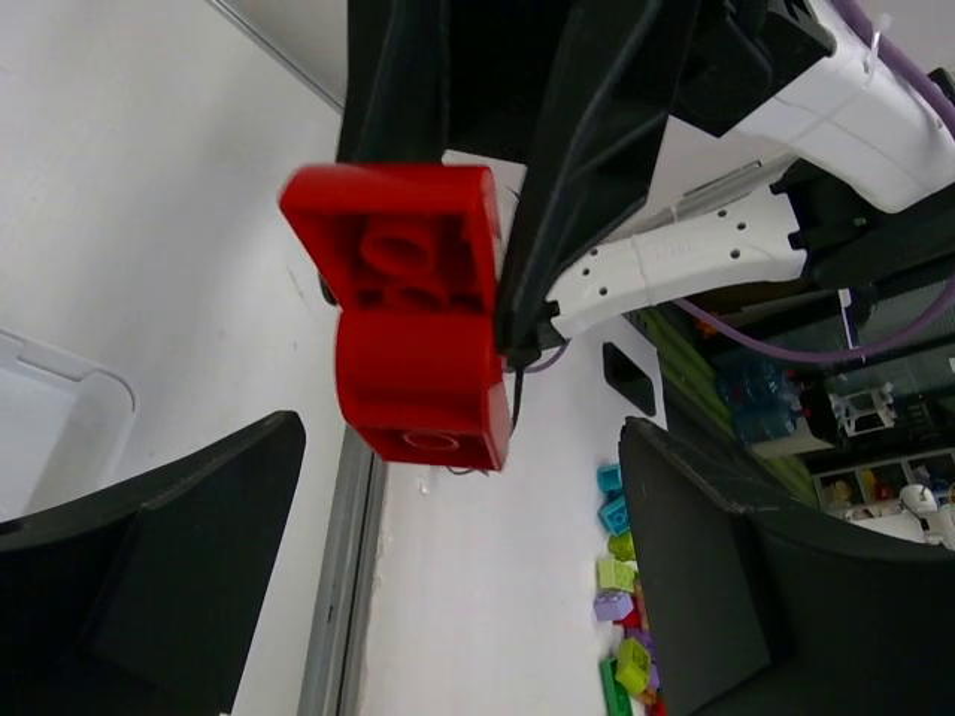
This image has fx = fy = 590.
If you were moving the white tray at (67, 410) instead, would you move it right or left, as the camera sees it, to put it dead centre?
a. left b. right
b.
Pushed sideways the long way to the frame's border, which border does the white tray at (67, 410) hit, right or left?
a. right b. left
a.
